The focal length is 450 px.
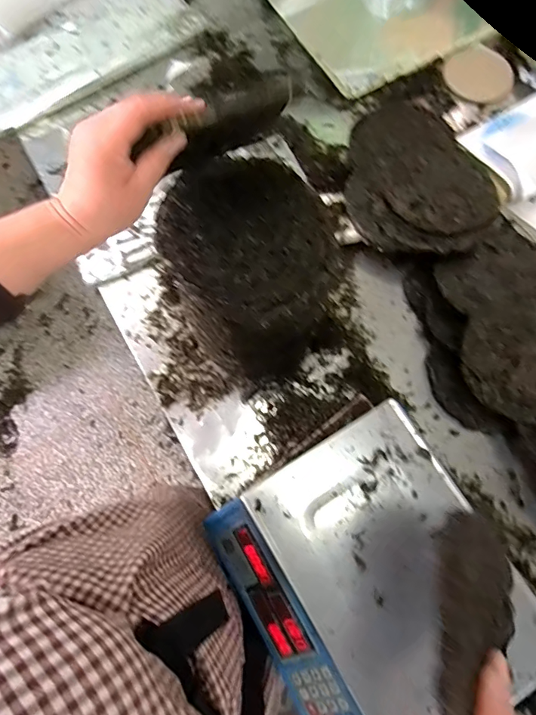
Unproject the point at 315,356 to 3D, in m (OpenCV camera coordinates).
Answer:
(0.083, -0.002, 0.794)

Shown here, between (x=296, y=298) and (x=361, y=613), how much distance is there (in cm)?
36.8

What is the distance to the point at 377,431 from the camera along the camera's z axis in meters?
0.564

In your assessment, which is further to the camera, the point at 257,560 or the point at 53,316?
the point at 53,316

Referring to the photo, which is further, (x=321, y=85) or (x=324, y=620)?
(x=321, y=85)

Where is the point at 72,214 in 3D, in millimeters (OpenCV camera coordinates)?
(-164, -120, 378)

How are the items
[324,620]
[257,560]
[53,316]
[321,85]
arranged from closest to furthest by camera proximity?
[324,620]
[257,560]
[321,85]
[53,316]

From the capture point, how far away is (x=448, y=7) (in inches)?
42.17

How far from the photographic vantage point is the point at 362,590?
51.8 centimetres

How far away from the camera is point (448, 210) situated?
2.505 ft

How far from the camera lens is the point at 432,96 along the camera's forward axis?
3.107ft

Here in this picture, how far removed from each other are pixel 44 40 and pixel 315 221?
2.885ft

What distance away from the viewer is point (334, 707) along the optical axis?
0.530 metres

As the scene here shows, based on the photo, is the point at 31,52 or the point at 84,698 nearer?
the point at 84,698

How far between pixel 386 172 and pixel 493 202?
0.188 metres

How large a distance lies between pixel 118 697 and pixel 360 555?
0.367m

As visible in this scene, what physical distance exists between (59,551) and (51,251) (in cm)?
26.3

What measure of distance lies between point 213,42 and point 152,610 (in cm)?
110.6

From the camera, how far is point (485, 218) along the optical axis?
74.3 centimetres

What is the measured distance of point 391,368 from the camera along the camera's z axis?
30.85 inches

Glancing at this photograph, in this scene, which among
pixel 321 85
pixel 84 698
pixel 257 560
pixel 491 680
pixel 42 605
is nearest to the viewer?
pixel 84 698

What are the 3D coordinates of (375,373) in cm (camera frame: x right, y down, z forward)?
(18.7, 2.8, 78.5)

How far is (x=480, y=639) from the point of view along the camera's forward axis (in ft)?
1.163
